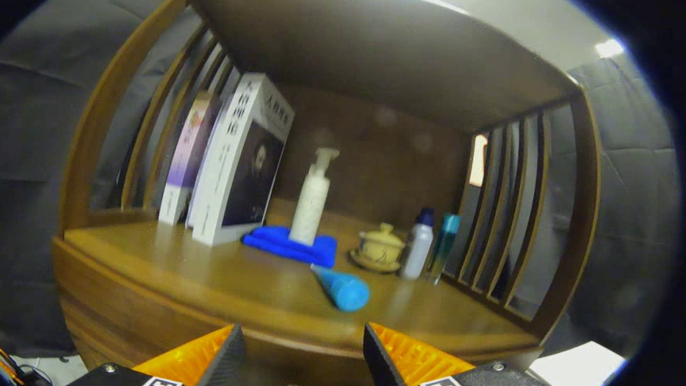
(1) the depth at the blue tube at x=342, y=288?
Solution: Around 207 millimeters.
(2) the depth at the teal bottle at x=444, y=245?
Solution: Around 436 millimeters.
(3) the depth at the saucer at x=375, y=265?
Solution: Around 386 millimeters.
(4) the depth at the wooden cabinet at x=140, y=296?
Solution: Around 131 millimeters.
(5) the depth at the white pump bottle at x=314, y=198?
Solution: Around 402 millimeters.
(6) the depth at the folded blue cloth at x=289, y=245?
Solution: Around 347 millimeters.
